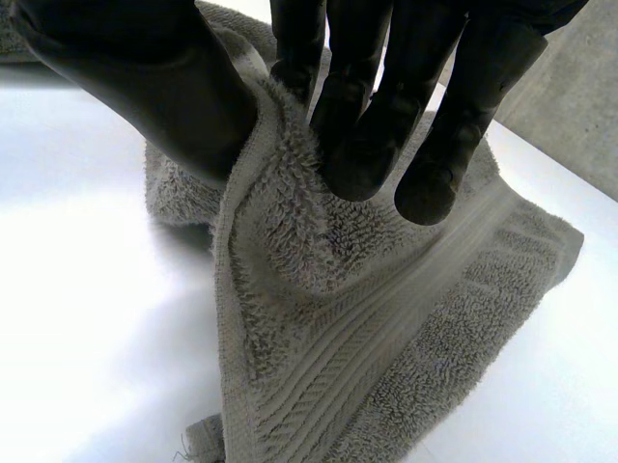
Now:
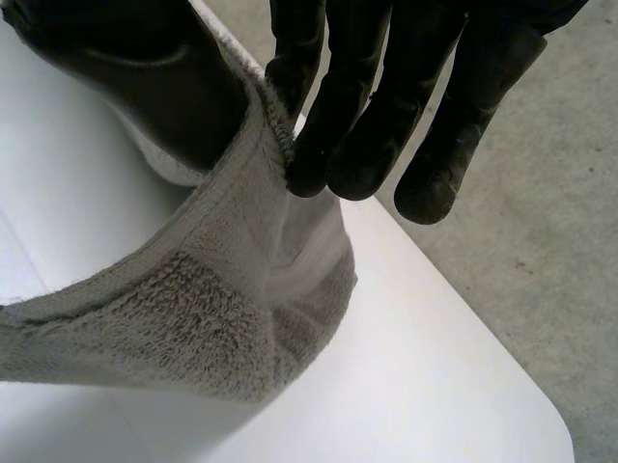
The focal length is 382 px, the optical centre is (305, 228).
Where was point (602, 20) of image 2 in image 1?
out of view
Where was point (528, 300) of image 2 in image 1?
out of view
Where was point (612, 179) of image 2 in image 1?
out of view
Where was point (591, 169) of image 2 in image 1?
out of view
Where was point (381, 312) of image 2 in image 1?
out of view
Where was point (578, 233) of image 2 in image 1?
out of view
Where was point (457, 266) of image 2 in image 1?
out of view
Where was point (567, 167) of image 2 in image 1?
out of view
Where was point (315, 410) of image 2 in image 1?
out of view
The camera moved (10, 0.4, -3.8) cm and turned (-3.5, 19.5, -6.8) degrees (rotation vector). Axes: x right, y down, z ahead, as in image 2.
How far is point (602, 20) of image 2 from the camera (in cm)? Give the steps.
Same point in image 1: out of view, so can't triangulate
Estimated depth ≈ 48.5 cm
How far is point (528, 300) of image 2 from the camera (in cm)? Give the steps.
Same point in image 1: out of view, so can't triangulate
Estimated depth ≈ 59.4 cm
